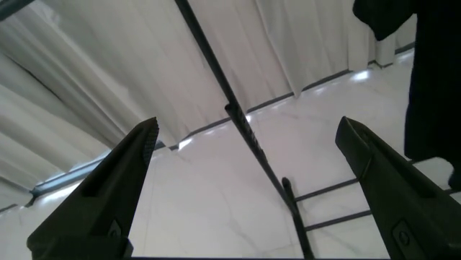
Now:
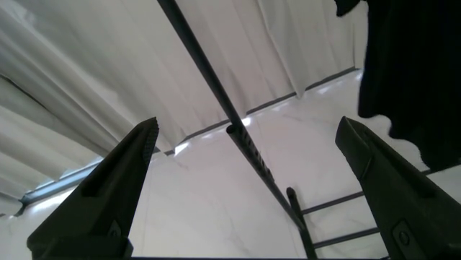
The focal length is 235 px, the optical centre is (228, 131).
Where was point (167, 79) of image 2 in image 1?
[174, 77]
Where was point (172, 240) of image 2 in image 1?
[174, 227]
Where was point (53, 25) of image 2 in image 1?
[75, 25]
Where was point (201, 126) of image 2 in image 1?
[204, 123]
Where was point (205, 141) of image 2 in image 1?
[208, 137]
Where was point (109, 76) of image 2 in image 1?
[121, 73]
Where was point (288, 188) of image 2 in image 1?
[283, 178]
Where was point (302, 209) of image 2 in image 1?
[295, 196]
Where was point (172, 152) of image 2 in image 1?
[176, 147]
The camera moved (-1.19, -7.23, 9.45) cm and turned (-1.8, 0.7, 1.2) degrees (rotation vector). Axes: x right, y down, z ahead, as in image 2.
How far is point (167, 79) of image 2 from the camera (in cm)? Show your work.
Same point in image 1: (174, 77)
Lens distortion: small
Corrected for the turn = (174, 77) rotated by (1.8, -0.7, -1.2) degrees = (169, 70)
Parallax in y = 70 - 79 = -9 px, too small to triangulate
Depth by eye ≈ 126.9 cm
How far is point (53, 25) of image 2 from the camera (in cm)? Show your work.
Same point in image 1: (75, 25)
Lens distortion: small
Corrected for the turn = (75, 25) rotated by (1.8, -0.7, -1.2) degrees = (66, 18)
Parallax in x = 66 - 53 = 13 px
Pixels from centre = 66 - 228 = -162 px
Depth = (focal length · move right - pixels from centre · move ahead) / parallax = (235 · (-1.19) - (-162) · 9.45) / 13 = (-279.65 - (-1530.9)) / 13 = 1251.25 / 13 = 96.2 cm
